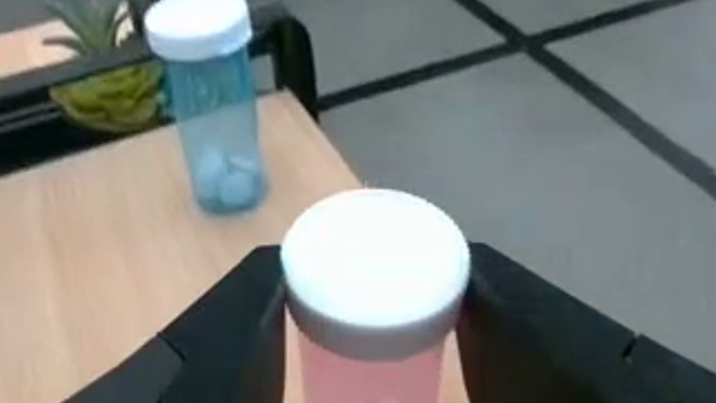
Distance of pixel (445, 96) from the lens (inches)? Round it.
Roughly 78 in
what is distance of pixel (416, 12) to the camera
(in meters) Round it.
Roughly 2.33 m
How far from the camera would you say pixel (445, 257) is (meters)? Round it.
Roughly 0.10 m
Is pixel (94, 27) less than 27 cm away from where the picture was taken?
No
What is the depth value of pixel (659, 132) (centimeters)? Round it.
Roughly 184 cm
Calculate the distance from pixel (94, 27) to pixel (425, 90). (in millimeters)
Roughly 1623 mm
